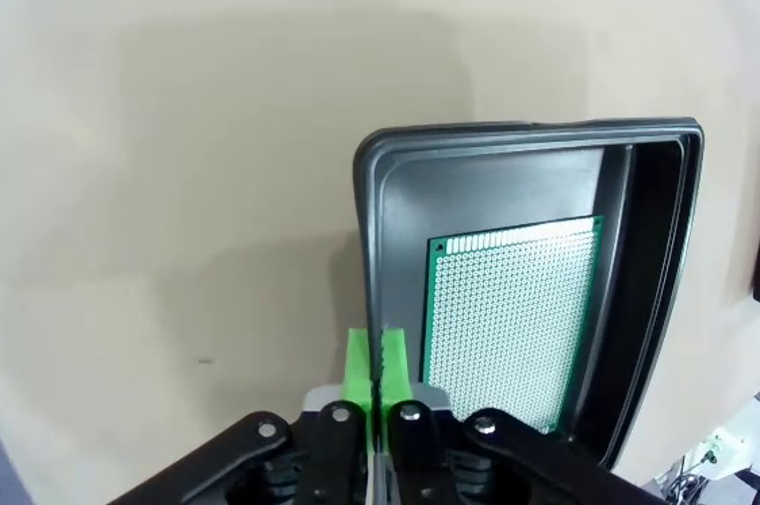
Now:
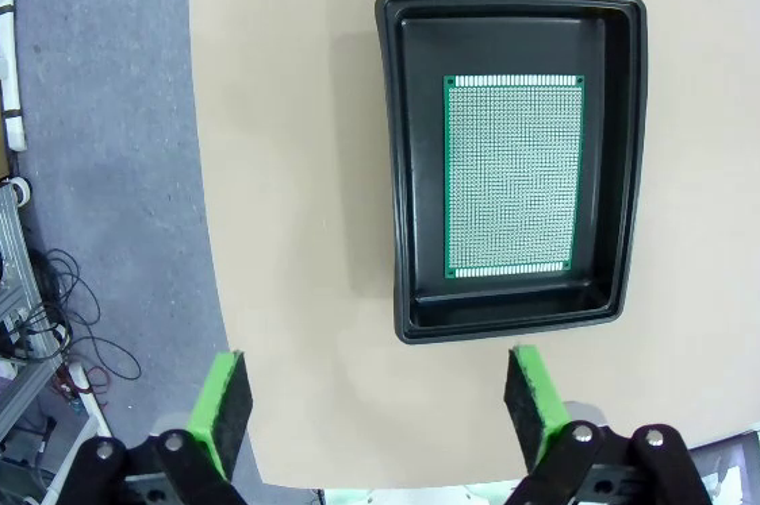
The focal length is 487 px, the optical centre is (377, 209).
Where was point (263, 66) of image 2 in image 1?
[12, 253]
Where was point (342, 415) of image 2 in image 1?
out of view
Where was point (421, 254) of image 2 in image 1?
hidden
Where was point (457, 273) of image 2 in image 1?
hidden
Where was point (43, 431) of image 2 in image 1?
out of view
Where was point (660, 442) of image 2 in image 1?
on the gripper
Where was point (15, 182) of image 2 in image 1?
out of view
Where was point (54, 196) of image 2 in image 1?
out of view
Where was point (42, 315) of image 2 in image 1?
out of view
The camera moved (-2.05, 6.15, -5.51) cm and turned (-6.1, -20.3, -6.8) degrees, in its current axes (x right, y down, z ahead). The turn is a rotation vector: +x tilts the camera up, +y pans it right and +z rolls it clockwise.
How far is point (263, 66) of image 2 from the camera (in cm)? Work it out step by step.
Match in image 1: (12, 253)
Lens distortion: too large to triangulate
Depth by eye ≈ 24.9 cm
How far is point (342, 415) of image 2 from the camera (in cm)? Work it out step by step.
Match in image 1: out of view, so can't triangulate
Depth by eye ≈ 33.3 cm
